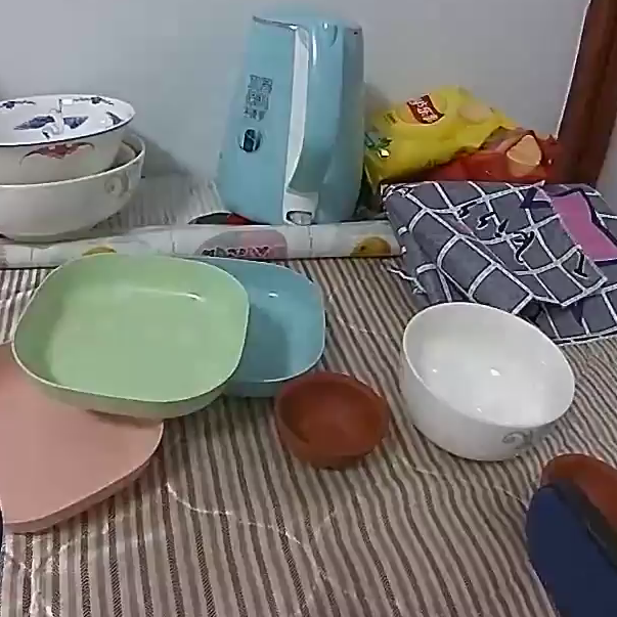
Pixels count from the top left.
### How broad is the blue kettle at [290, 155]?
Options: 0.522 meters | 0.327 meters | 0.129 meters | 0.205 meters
0.129 meters

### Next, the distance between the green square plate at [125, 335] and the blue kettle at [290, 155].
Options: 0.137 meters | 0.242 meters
0.242 meters

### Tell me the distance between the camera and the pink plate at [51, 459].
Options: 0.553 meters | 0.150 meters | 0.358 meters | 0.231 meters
0.358 meters

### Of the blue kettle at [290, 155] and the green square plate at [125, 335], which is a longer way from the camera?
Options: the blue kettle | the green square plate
the blue kettle

